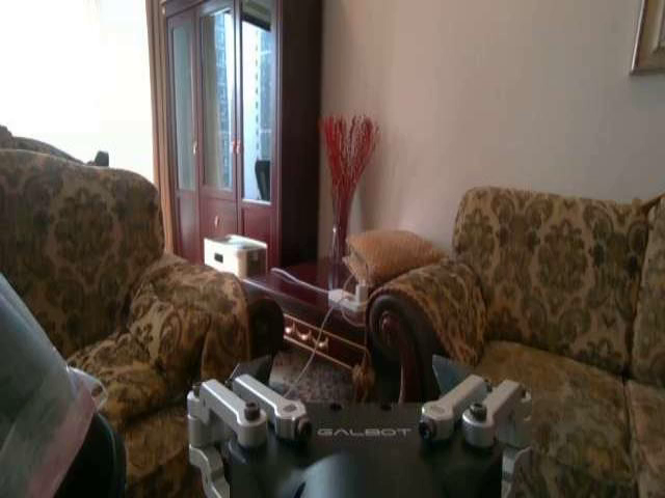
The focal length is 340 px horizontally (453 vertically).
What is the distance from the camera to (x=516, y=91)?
5.795 feet

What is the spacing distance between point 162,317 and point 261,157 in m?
1.491

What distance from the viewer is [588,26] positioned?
1.568m

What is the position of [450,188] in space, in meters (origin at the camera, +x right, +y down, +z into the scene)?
(0.686, -0.293, 2.012)

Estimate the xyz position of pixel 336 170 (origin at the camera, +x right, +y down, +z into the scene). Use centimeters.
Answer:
(0.3, -40.9, 221.5)

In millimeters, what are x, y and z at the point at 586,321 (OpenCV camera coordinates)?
(1029, 209, 1369)

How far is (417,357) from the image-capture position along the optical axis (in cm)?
122.4

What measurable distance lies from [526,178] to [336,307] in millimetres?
1132

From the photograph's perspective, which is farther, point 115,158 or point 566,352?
point 115,158

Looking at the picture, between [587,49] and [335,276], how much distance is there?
1.509 m

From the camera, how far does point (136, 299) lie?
1.230m

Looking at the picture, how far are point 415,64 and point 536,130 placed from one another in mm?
758

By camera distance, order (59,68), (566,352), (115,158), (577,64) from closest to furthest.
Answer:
(566,352)
(577,64)
(59,68)
(115,158)

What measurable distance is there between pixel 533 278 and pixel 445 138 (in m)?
0.821

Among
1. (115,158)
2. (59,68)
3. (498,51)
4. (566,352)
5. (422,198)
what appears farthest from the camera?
(115,158)

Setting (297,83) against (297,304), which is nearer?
(297,304)

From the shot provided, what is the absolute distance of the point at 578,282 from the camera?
1.398 metres

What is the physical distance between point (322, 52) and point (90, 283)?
1899mm

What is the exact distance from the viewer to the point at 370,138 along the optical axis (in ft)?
7.342

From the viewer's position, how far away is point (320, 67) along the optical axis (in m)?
2.486

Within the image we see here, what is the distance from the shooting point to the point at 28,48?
93.43 inches

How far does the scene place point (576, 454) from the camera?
3.040 feet

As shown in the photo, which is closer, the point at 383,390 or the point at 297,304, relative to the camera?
the point at 383,390
